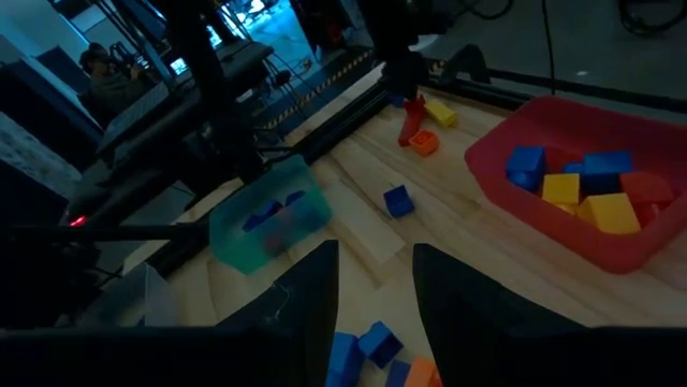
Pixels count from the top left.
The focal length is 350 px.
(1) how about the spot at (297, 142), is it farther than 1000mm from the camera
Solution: No
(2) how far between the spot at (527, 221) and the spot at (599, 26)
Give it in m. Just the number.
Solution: 2.238
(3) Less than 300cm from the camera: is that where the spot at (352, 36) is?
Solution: No
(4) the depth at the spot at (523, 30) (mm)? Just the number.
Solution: 2308
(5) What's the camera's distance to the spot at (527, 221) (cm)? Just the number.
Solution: 36.4
